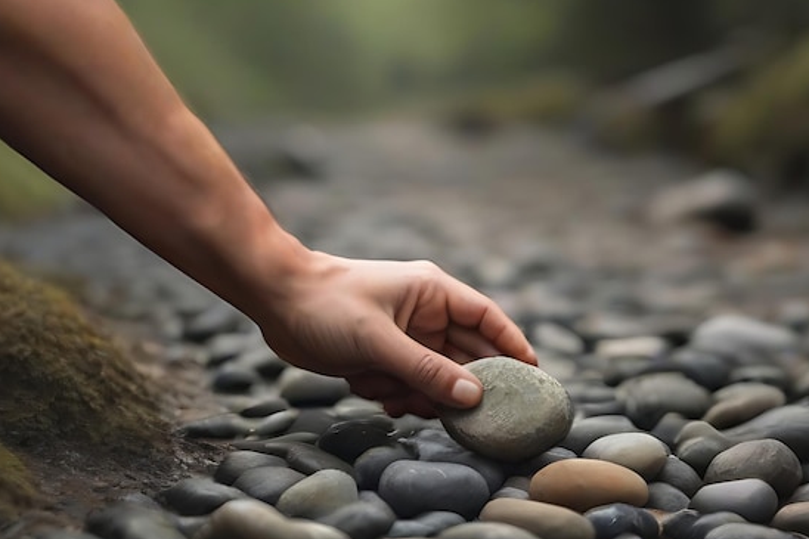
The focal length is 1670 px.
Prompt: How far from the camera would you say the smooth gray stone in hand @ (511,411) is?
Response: ~0.942 m.

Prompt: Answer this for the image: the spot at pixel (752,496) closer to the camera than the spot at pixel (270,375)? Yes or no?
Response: Yes.

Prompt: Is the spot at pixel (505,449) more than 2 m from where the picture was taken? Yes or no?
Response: No.

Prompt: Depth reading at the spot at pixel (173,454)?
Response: ~0.976 m.

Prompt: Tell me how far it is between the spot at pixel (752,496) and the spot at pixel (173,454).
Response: ~0.331 m.

